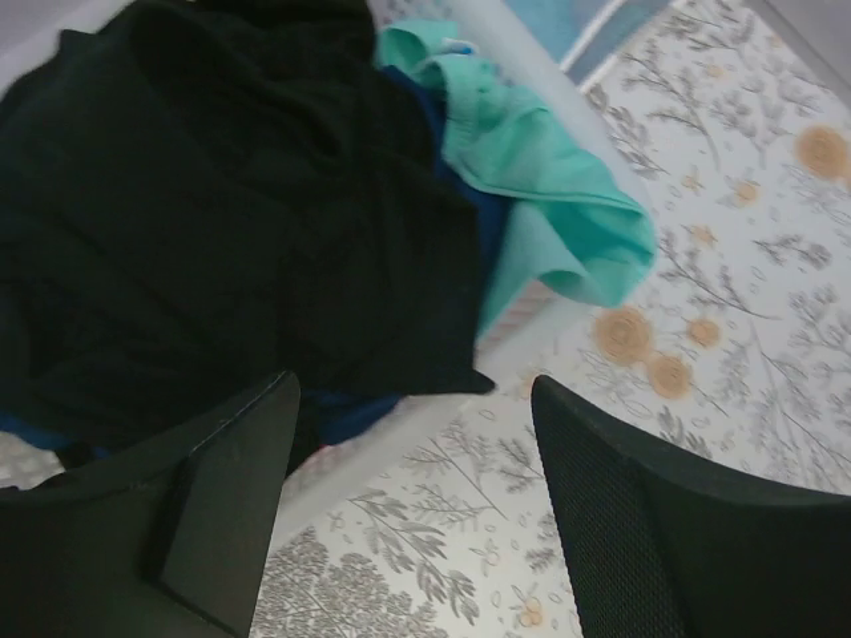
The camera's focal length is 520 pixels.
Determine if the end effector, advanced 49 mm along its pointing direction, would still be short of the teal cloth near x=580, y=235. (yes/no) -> Yes
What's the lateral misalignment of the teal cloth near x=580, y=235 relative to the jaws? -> 78 mm right
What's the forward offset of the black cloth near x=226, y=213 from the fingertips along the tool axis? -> 64 mm
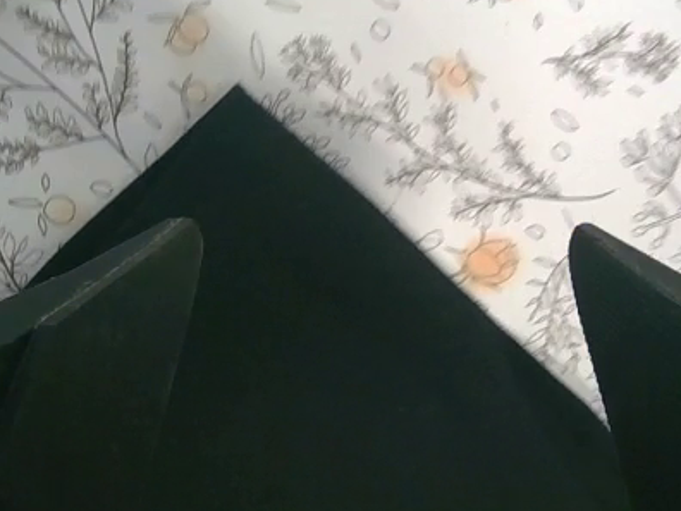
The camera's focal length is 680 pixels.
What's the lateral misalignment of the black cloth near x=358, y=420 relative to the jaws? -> 8 mm left
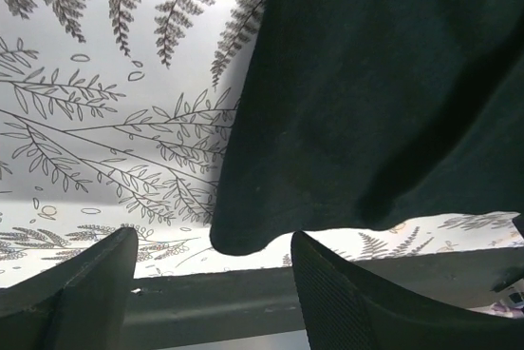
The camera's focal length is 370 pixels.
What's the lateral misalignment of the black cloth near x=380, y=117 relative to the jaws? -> 68 mm right
